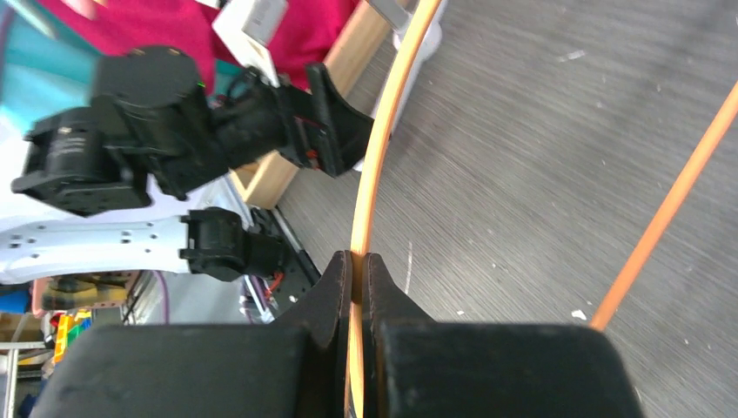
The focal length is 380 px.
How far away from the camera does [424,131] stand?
45.4 centimetres

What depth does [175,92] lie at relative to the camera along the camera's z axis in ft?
0.786

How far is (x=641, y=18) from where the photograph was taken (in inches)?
12.71

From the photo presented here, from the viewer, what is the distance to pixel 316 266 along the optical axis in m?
0.528

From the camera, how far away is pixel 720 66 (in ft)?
0.923

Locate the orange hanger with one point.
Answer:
(383,148)

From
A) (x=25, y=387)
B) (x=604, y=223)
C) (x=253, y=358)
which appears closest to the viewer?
(x=253, y=358)

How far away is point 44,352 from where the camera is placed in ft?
10.586

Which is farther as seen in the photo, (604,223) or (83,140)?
(604,223)

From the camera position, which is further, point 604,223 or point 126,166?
point 604,223

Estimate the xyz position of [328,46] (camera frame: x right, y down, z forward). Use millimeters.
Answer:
(-53, -245, 551)

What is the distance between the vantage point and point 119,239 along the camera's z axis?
428mm

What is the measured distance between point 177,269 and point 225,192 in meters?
0.240

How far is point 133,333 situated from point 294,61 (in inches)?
21.31

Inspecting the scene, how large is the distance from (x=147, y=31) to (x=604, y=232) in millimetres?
466

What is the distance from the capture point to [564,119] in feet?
1.143

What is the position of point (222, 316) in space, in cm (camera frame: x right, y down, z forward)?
(-24.6, 17.8, 65.0)

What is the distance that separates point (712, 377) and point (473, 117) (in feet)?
0.961
